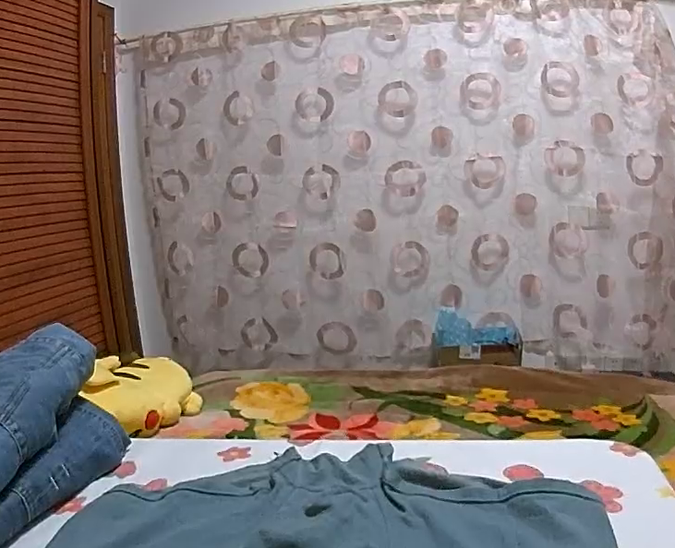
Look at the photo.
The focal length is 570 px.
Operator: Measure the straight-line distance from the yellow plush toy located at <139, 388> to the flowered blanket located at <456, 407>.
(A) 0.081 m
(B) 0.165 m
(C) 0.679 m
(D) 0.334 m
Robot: (C)
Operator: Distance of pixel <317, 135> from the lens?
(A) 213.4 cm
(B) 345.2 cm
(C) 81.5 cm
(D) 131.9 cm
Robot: (A)
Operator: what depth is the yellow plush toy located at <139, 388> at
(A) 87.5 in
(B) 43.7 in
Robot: (B)
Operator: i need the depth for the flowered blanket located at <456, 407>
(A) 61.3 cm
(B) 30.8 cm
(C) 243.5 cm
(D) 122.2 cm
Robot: (D)
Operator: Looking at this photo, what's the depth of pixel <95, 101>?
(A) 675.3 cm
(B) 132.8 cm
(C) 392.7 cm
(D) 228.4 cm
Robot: (B)
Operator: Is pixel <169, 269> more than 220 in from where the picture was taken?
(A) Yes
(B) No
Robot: (B)
